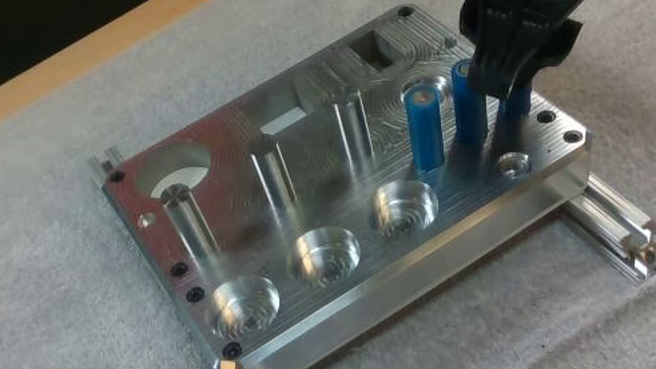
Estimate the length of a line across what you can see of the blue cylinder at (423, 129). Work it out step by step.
Real size ≈ 4.6 cm
Edge pixels: (420, 84), (427, 168)
Size in pixels = √((427 - 420)² + (168 - 84)²) = 84 px
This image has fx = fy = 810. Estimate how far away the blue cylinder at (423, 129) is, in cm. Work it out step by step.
Distance = focal length × real size / size in pixels = 810 × 4.6 / 84 = 44.4 cm
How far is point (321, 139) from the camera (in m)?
0.48
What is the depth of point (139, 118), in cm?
61.1
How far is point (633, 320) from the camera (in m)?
0.43
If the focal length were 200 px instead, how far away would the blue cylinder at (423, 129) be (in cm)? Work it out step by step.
Distance = focal length × real size / size in pixels = 200 × 4.6 / 84 = 11.0 cm
